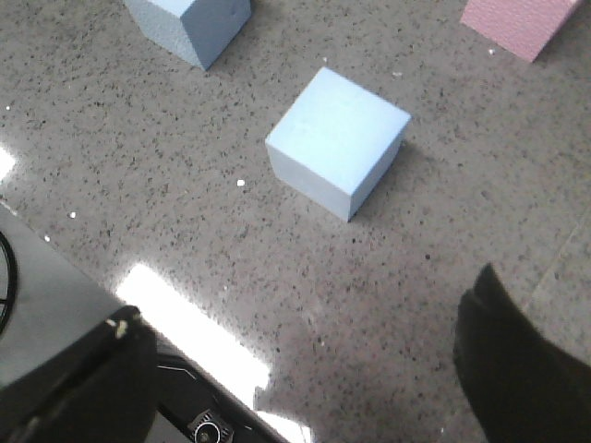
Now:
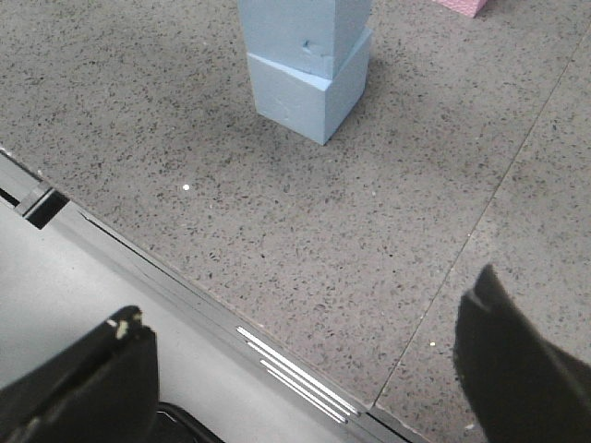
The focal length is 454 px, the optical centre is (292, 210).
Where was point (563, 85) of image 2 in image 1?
out of view
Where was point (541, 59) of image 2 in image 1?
out of view
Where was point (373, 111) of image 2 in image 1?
[405, 181]
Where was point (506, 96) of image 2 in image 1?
[559, 170]
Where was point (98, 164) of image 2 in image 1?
[110, 231]
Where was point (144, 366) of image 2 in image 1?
on the gripper
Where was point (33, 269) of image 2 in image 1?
hidden
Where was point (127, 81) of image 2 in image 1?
[140, 130]
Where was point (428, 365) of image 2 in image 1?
out of view
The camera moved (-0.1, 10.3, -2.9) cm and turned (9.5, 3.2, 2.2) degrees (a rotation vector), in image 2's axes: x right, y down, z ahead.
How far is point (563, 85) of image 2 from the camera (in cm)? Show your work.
In image 1: out of view, so can't triangulate
Depth by eye ≈ 34.1 cm
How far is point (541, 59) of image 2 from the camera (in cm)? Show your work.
In image 1: out of view, so can't triangulate
Depth by eye ≈ 35.4 cm
